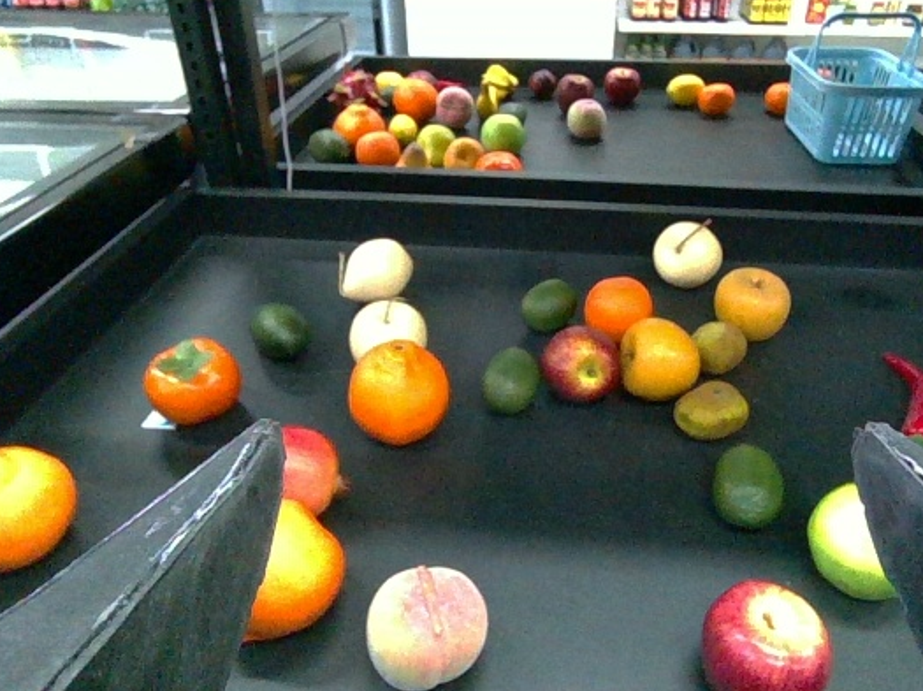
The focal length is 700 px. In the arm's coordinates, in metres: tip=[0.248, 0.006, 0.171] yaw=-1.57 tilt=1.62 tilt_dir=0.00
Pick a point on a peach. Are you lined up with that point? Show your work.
Peach: at (426, 621)
Spot straight below the gripper: below the picture
Offset right in the picture: about -0.073 m
Offset up in the picture: about 0.244 m
Picture right, in the arm's axes = (cos(yaw), sin(yaw)) = (cos(-1.57), sin(-1.57)) = (0.001, -1.000)
Picture up, in the arm's axes = (-sin(yaw), cos(yaw)) = (1.000, 0.001)
Move = offset right * picture right + offset up * picture up = -0.073 * (0.001, -1.000) + 0.244 * (1.000, 0.001) = (0.244, 0.073) m
Goal = tip + move = (0.248, 0.006) + (0.244, 0.073) = (0.492, 0.079) m
Length of the move = sqrt(0.244^2 + 0.073^2) = 0.255 m
Lined up (within 0.02 m)? 0.255 >= 0.02, so no
